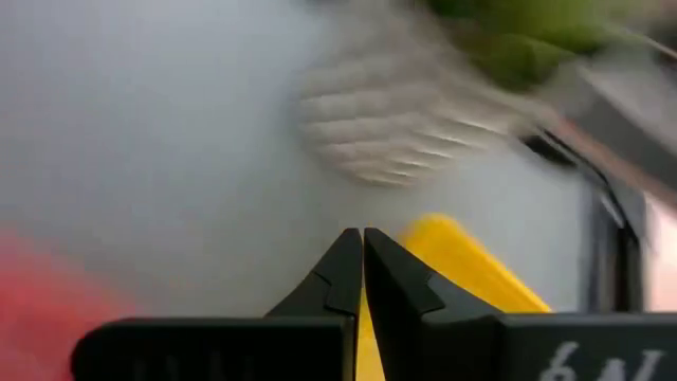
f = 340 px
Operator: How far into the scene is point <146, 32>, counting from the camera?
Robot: Approximately 9.4 inches.
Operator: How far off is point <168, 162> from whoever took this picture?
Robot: Approximately 8.5 inches.
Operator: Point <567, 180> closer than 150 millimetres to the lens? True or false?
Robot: False.
